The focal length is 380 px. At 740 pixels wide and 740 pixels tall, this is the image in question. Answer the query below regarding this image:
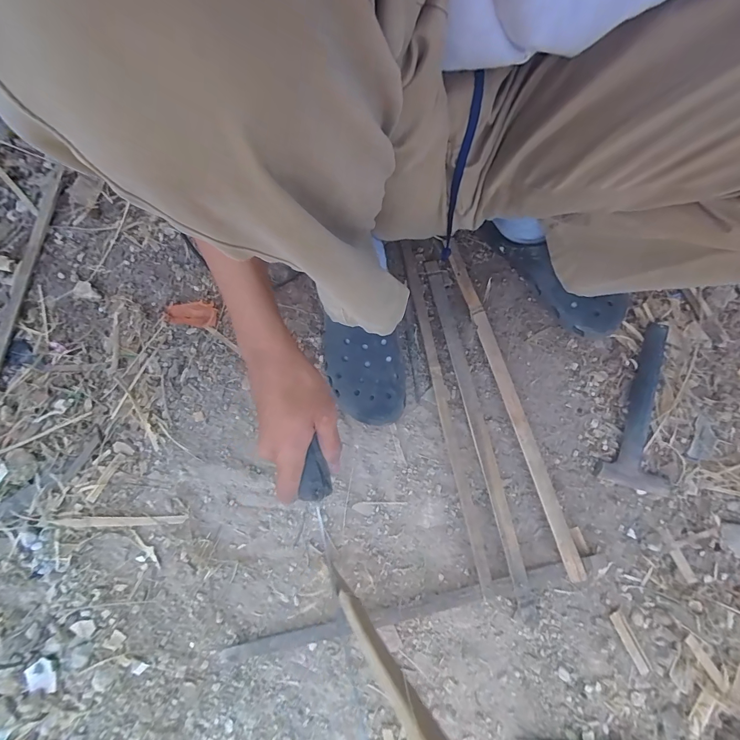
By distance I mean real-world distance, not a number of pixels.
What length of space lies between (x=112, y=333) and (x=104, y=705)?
489mm

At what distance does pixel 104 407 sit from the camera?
1.842 ft

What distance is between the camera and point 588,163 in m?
0.296

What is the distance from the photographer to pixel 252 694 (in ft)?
1.558

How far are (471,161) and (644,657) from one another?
63.5cm

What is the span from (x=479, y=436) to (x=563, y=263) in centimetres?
24.6

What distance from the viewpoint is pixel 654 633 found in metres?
0.491

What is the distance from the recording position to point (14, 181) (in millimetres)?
648

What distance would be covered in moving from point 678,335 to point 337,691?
67.4cm

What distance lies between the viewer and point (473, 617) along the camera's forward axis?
50.1cm

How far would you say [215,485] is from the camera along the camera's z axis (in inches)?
21.10

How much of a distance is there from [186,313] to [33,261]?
26.7 cm

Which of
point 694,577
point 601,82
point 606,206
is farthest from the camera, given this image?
point 694,577

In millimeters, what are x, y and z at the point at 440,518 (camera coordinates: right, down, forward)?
(97, 206, 527)

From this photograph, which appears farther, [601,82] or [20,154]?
[20,154]

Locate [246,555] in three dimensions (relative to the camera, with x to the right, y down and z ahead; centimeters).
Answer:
(-16.8, 25.3, 52.0)

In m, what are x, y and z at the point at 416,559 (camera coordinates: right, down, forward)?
(0.064, 0.259, 0.520)

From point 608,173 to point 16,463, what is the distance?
29.99 inches

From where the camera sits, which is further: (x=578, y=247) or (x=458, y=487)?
(x=458, y=487)

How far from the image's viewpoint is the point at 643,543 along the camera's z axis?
51.9 cm

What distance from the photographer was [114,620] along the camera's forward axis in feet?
1.609

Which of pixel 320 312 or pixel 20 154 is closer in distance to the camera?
pixel 320 312

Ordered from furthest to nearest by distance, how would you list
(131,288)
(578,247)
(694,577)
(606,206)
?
1. (131,288)
2. (694,577)
3. (578,247)
4. (606,206)
